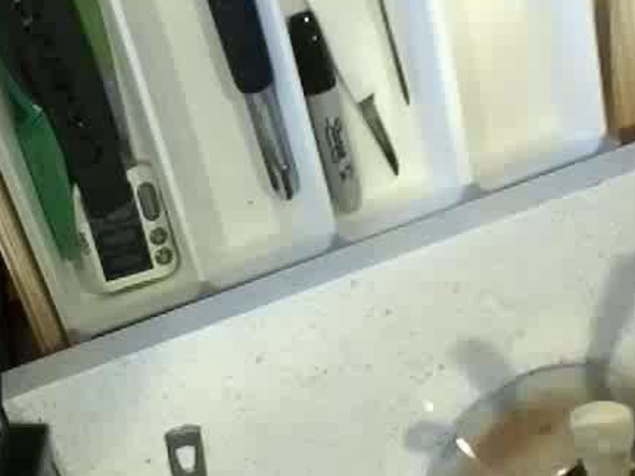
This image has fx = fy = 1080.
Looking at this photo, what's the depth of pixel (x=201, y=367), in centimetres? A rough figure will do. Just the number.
61
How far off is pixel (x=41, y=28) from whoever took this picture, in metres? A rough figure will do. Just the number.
0.66
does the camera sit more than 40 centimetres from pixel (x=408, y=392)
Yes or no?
Yes
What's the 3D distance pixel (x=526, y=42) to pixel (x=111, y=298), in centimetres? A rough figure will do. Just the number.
33
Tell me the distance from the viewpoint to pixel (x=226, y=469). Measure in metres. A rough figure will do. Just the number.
0.63
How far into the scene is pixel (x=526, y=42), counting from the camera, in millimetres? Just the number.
772
